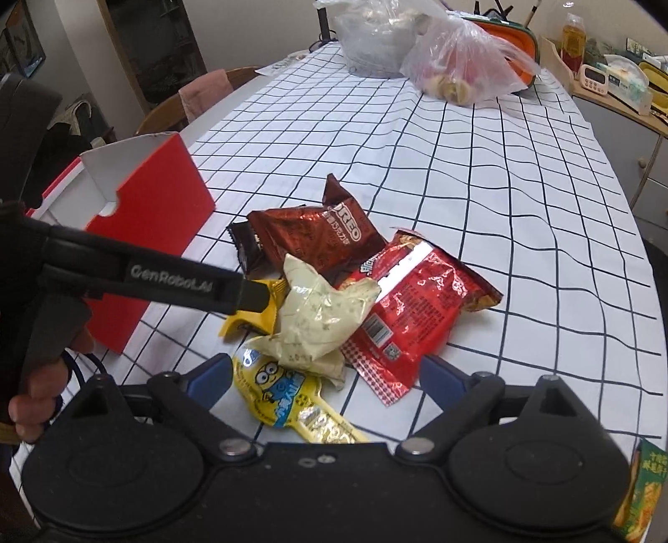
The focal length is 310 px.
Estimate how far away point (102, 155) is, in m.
0.335
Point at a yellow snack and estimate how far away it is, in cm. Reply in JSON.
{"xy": [282, 397], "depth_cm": 19.5}
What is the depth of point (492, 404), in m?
0.074
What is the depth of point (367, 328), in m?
0.204
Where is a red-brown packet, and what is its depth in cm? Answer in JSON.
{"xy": [332, 236], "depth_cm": 21.4}
